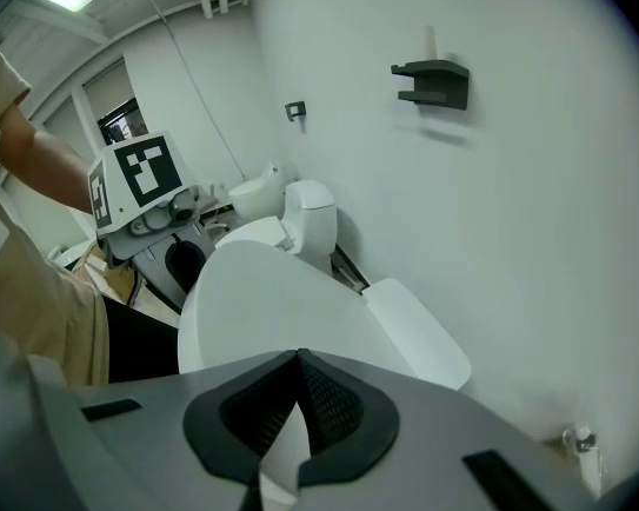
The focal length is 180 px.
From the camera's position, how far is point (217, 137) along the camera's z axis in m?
1.729

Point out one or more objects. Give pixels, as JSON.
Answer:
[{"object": "lid", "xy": [264, 303]}, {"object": "dark holder", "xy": [433, 81]}]

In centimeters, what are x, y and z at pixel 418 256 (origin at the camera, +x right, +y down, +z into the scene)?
(37.1, 0.0, 63.7)

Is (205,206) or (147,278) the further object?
(205,206)

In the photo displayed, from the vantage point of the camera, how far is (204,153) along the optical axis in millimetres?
1769

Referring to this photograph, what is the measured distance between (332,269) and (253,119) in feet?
6.502

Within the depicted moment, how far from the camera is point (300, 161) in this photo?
156.2cm

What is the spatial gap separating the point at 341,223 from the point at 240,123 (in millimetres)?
1809

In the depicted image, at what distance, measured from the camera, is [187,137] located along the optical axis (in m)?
1.574

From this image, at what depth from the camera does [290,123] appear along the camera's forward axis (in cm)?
142.9

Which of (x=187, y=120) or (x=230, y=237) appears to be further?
(x=187, y=120)

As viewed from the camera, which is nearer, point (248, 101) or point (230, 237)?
point (230, 237)

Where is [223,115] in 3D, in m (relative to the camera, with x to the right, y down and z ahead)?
(-1.074, -1.656, 1.615)

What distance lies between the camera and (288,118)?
1.150m

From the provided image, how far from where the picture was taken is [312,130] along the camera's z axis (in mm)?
1103

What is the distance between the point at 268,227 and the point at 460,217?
2.932 feet

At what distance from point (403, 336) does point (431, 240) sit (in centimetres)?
32.2

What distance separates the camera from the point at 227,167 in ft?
6.524
